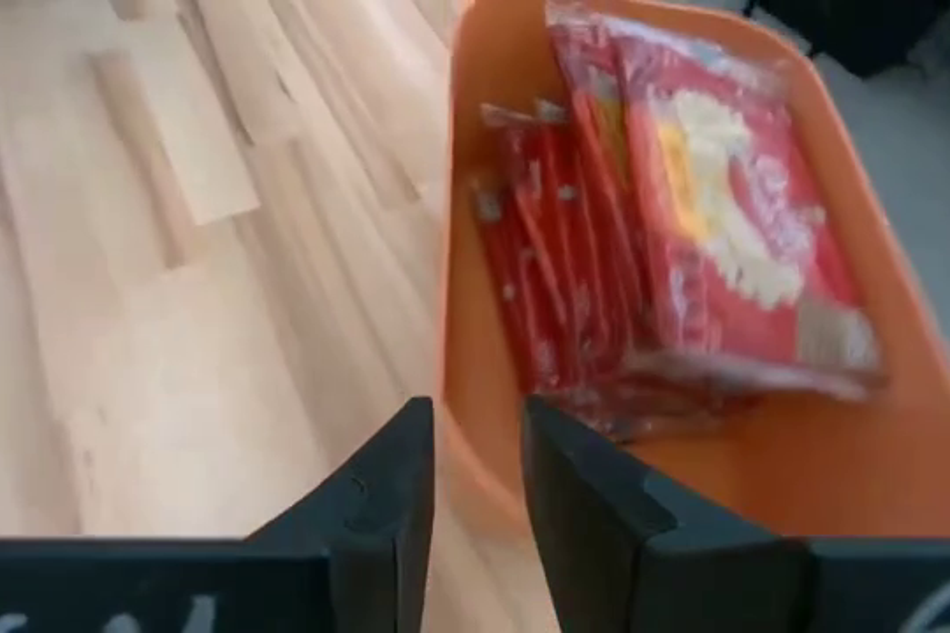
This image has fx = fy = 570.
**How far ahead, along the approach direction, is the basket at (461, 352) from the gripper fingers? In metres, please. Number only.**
0.190

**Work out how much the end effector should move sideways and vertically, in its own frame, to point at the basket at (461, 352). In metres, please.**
right: 0.008; down: 0.070

